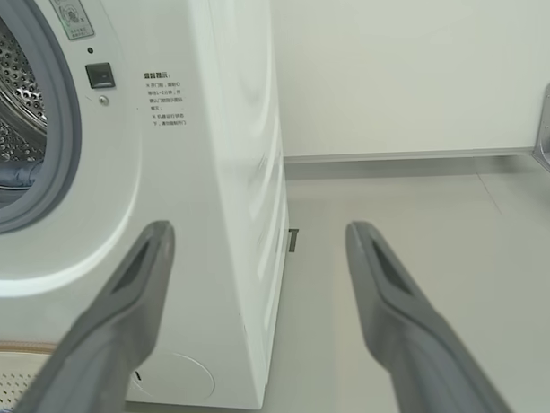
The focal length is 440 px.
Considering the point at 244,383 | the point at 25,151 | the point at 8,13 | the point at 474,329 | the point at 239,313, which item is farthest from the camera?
the point at 474,329

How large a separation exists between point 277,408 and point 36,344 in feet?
1.08

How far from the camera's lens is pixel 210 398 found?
56.4cm

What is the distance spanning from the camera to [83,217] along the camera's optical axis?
444 mm

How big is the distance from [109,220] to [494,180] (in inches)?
37.72

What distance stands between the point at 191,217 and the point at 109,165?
9.4 centimetres

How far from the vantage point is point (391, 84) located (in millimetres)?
1000

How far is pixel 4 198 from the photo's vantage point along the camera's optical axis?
1.551 ft

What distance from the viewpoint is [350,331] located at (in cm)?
71.7

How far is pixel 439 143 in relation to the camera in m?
1.08

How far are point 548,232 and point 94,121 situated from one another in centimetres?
88.7

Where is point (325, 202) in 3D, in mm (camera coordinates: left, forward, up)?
(-116, 1056, 10)

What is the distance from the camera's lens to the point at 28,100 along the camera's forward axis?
0.65 metres

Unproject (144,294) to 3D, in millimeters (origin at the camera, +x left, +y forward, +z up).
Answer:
(24, 80, -16)

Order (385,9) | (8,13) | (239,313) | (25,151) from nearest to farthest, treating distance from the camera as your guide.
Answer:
(8,13)
(239,313)
(25,151)
(385,9)

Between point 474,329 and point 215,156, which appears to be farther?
point 474,329

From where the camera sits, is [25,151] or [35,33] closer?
[35,33]

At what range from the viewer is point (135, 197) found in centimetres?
40.2

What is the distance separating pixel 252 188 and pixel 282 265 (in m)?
0.30

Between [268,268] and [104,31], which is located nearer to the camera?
[104,31]

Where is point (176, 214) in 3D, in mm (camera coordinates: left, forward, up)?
(94, 407, -7)

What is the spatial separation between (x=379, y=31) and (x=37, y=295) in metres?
0.82

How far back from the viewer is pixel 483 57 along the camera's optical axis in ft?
3.17
